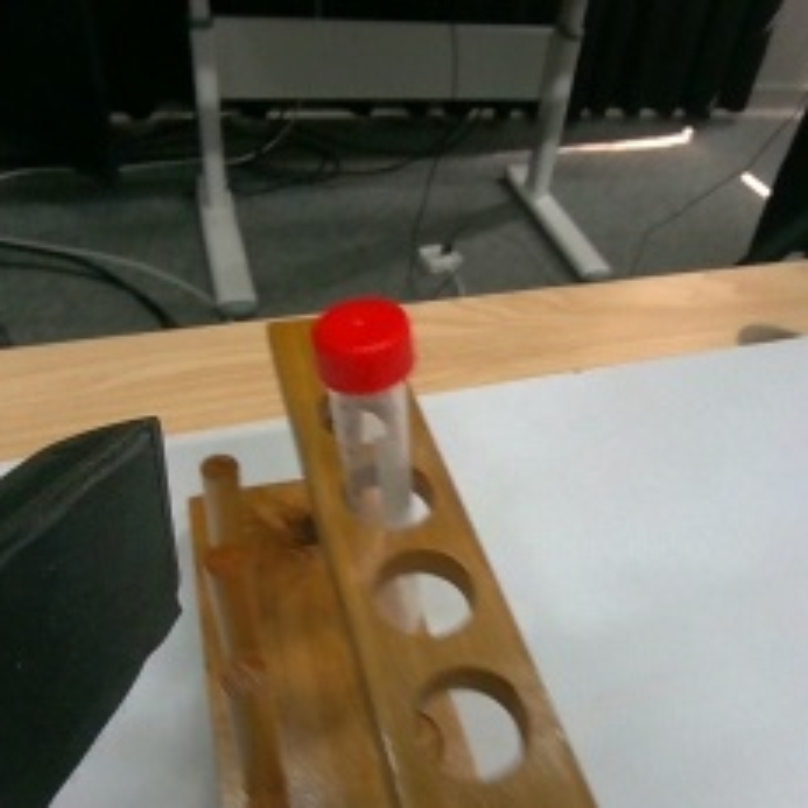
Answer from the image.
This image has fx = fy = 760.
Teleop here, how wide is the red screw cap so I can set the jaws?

2.0cm.

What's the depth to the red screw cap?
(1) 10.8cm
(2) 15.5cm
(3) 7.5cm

2

